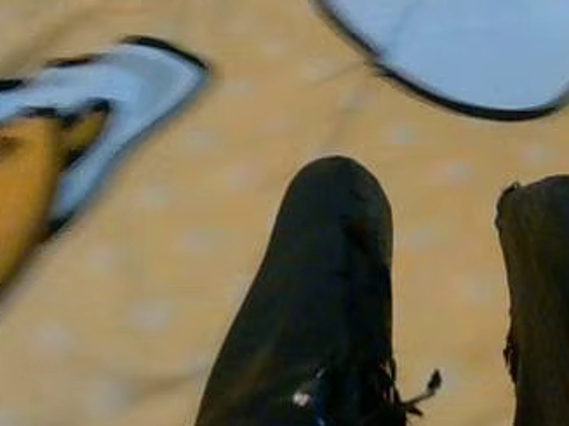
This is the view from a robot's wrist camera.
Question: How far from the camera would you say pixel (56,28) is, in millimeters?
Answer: The depth is 327 millimeters.

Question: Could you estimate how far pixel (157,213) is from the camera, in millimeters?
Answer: That's 251 millimeters.

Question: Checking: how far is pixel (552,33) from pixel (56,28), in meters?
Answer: Roughly 0.217 meters in a straight line.

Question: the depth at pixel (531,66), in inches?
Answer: Roughly 10.0 inches.

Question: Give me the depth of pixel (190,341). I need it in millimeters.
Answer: Around 224 millimeters.

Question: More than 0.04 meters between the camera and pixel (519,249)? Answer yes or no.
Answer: Yes

